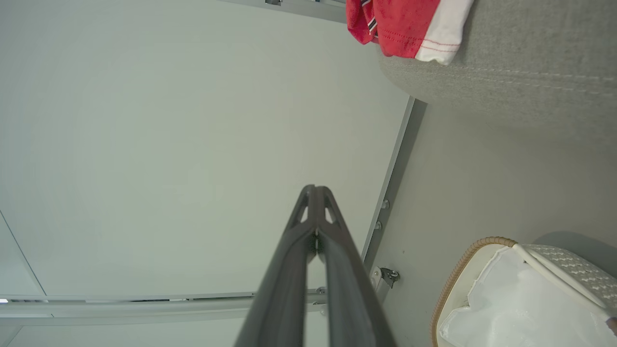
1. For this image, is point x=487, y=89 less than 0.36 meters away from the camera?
Yep
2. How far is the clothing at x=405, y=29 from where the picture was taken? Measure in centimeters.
I'd say 20.4 centimeters.
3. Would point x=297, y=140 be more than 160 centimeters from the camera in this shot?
Nope
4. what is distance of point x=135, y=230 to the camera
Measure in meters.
0.741 meters, roughly.
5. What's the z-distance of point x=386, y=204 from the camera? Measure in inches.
I'd say 33.8 inches.
